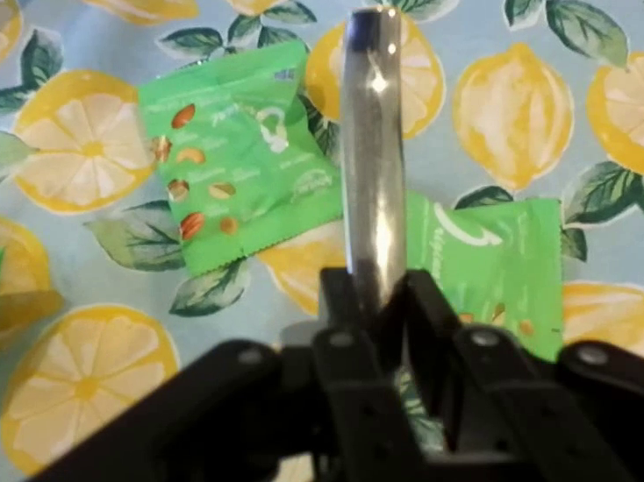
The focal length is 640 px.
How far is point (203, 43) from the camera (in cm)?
34.9
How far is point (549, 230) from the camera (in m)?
0.299
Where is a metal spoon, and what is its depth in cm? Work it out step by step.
Location: (373, 142)
Endpoints: (368, 7), (376, 315)
Apparent size = sqrt((376 - 368)**2 + (315 - 7)**2) = 308 px
True size ~ 7.7 cm
Distance = focal length * true size / apparent size = 640 * 7.7 / 308 = 16.0 cm
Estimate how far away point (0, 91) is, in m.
0.336
